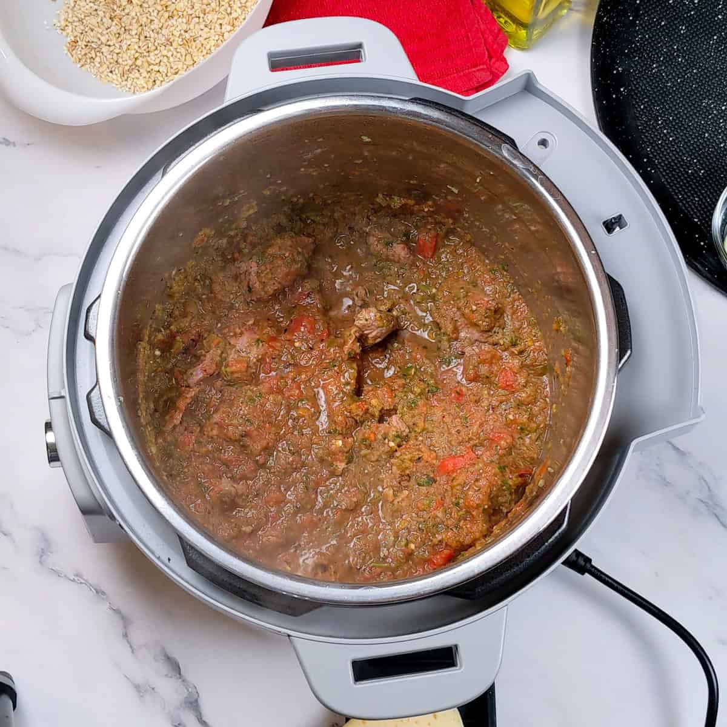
Looking at pixel [379, 316] and the pot rim, the camera sits closer to the pot rim.
The camera is separated from the gray cooker housing by 531 mm.
Pixel [519, 615] sits 616 mm from the camera.
Relative to the camera, the chunk of beef located at [276, 265] sits at a depth of 591 mm.
The 3D distance between the diced tomato piece located at [455, 462] and the gray cooker housing located at [631, 425] comes to 91 mm.
The range from the camera to pixel [150, 610] is 607 mm.
